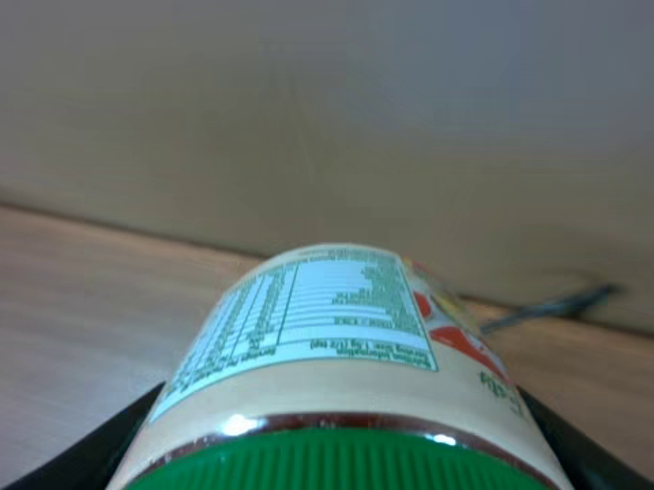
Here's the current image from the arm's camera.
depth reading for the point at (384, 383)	6.1 cm.
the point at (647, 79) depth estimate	12.8 cm.
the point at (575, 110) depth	14.4 cm.
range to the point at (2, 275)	37.5 cm.
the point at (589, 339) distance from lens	25.4 cm.
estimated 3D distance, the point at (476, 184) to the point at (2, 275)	38.7 cm.
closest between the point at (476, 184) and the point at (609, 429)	The point at (476, 184).
